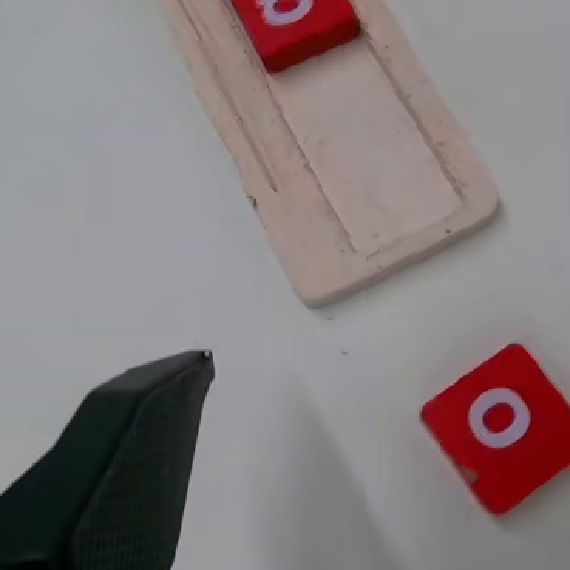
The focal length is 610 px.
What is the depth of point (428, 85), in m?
0.181
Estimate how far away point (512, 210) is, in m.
0.171
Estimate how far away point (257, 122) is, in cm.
18.2
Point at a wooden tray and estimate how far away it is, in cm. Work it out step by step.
Pixel: (363, 176)
Edge pixels: (217, 128), (402, 35)
Span in the image = √((402 − 217)² + (128 − 35)²) = 207 px
Physical span ≈ 6.3 cm
Depth = focal length × physical span / span in the image = 610 × 6.3 / 207 = 18.6 cm
